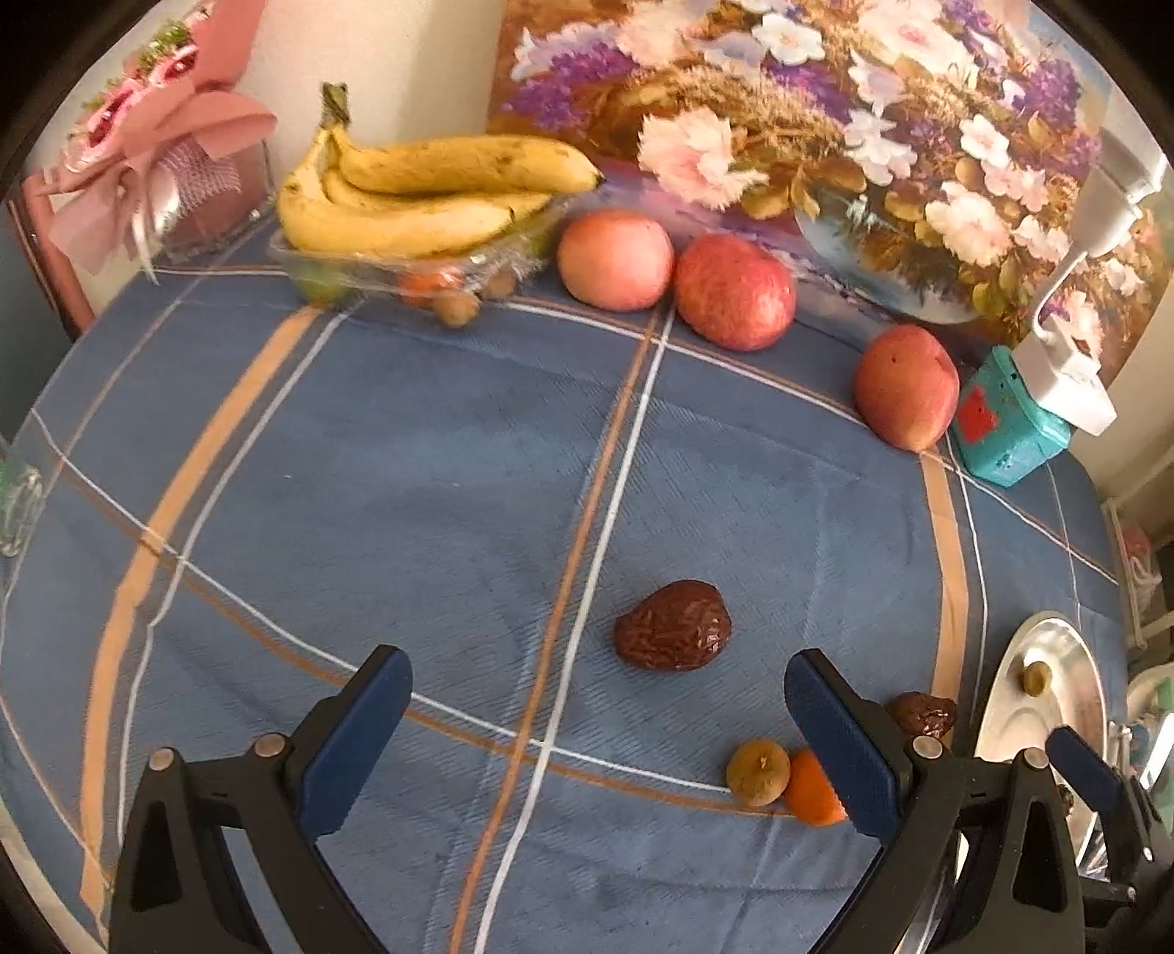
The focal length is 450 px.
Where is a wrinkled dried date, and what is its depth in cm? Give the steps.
Location: (673, 626)
Opposite edges: (616, 653), (726, 608)
Size in the image = sqrt((726 - 616)^2 + (653 - 608)^2) = 119 px
Actual size ≈ 4.4 cm
Depth = focal length * actual size / size in the image = 450 * 4.4 / 119 = 16.6 cm
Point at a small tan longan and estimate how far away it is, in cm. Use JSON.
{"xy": [758, 773], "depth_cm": 13.9}
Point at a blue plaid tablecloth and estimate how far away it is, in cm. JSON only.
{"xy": [441, 478], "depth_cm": 19.5}
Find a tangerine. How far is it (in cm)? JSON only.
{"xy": [813, 789], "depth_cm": 13.3}
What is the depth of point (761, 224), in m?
0.246
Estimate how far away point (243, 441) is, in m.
0.189
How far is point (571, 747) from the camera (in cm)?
15.3
